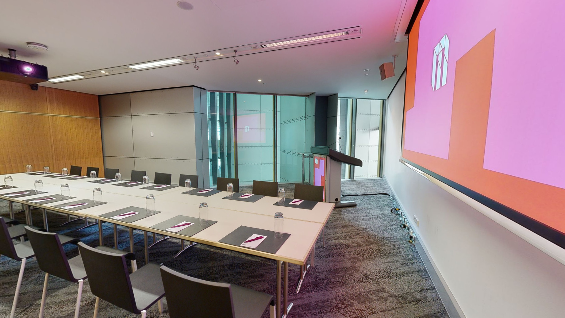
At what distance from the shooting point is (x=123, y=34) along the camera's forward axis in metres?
3.03

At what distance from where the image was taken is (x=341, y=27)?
2937 mm

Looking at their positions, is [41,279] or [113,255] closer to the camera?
[113,255]

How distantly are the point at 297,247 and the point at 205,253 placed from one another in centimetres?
198

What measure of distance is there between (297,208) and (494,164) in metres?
1.76

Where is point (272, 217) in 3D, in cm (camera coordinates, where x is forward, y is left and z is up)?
(226, 10, -59)

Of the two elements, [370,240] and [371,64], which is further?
[371,64]

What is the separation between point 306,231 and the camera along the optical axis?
6.21ft

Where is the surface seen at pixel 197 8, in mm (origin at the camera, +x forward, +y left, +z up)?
(2461, 942, 1661)

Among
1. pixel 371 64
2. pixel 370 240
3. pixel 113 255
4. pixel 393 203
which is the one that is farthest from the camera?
pixel 393 203

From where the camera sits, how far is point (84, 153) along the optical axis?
7.00 m

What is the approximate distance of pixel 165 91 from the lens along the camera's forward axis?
651 centimetres

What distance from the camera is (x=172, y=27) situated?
9.44 feet

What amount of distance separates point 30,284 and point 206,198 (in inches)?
79.9

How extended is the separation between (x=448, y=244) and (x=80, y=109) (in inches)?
377

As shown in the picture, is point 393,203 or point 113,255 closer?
point 113,255

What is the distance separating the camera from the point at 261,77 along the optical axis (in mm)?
5380

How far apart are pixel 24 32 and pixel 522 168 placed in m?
5.13

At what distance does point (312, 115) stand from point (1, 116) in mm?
8137

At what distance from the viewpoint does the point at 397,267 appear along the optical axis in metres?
2.76

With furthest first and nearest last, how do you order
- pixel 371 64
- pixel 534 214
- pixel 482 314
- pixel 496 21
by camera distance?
1. pixel 371 64
2. pixel 482 314
3. pixel 496 21
4. pixel 534 214

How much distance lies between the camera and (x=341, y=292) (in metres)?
2.32

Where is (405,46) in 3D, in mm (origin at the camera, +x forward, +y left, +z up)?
(3535, -1912, 1746)
